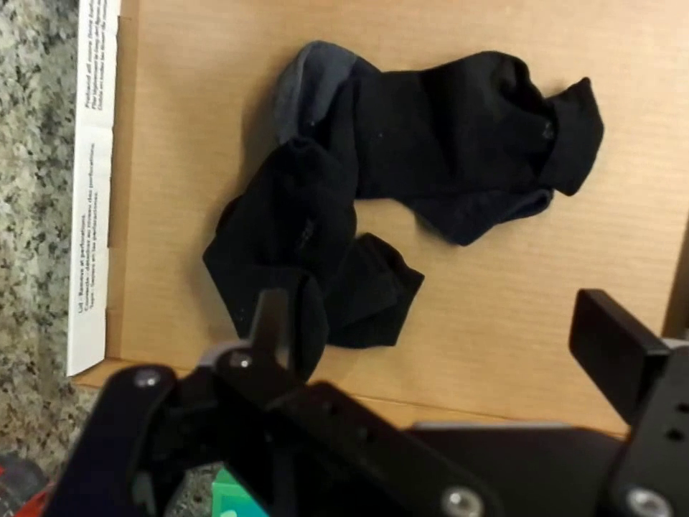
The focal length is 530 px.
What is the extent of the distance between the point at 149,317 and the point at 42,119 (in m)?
0.15

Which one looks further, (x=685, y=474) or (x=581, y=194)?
(x=581, y=194)

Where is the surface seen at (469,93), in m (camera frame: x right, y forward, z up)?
(0.073, 0.312, 0.097)

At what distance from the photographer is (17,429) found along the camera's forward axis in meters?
0.39

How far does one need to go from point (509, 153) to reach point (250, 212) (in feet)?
0.53

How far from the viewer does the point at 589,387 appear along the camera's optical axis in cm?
35.6

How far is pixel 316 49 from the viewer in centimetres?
31.6

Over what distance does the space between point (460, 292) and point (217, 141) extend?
0.19 metres

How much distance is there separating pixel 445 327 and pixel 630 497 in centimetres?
28.8

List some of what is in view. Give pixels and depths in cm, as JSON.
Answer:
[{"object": "socks", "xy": [447, 136], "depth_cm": 32.4}]

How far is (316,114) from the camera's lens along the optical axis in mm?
329

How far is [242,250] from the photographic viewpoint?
33.1 centimetres

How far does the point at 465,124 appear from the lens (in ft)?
1.04

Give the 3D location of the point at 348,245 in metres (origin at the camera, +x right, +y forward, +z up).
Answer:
(0.002, 0.316, 0.008)

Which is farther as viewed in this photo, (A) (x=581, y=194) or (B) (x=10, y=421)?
(B) (x=10, y=421)

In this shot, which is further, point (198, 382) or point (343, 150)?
point (343, 150)

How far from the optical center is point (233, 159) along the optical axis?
34.8cm

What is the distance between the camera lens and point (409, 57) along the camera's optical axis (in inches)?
13.01
